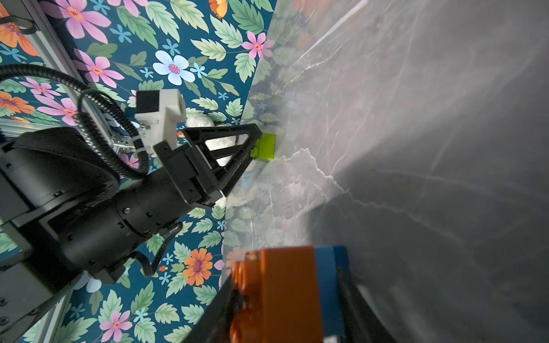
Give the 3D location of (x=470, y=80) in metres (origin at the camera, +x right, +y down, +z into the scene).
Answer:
(0.063, -0.027, 0.064)

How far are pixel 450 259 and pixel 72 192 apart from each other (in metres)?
0.25

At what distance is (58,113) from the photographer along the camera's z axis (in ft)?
1.83

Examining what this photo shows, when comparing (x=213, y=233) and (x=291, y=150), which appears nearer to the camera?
(x=291, y=150)

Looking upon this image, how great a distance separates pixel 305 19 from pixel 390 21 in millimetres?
126

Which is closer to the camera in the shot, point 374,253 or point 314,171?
point 374,253

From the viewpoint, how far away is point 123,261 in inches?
7.07

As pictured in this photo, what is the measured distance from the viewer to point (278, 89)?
0.803 feet

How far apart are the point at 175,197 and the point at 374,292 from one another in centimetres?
17.1

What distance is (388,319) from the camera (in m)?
0.08

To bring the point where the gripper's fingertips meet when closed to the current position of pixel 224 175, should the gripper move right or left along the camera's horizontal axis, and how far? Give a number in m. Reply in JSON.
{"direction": "left", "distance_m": 0.056}

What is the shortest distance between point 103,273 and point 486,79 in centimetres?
27.0

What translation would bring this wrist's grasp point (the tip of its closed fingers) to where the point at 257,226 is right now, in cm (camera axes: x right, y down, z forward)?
(-3.5, 2.4, 16.3)

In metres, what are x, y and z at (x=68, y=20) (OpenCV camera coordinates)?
(-0.403, -0.254, 0.359)

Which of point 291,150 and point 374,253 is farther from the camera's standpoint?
point 291,150

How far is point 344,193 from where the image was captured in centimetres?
11.3

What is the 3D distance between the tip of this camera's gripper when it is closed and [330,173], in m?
0.07

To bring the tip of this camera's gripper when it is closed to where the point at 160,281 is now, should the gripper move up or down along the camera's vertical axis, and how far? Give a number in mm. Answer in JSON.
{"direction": "down", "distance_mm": 272}

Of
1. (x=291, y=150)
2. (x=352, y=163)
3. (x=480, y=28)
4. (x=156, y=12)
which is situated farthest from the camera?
(x=156, y=12)

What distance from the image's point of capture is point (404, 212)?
80mm

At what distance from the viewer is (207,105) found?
1.781 feet

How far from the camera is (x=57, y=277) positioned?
15.1cm

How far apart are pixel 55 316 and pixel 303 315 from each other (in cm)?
74.8

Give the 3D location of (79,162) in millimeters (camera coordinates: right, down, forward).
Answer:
(-176, -4, 165)

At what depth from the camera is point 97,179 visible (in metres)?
0.17

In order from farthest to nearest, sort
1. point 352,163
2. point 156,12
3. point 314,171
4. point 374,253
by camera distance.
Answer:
1. point 156,12
2. point 314,171
3. point 352,163
4. point 374,253

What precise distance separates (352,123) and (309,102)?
0.06 m
